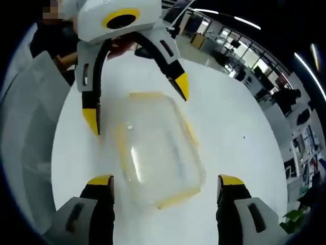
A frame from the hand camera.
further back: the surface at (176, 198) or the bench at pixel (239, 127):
the bench at pixel (239, 127)
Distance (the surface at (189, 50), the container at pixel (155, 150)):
4069 millimeters
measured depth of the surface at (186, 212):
160 millimeters
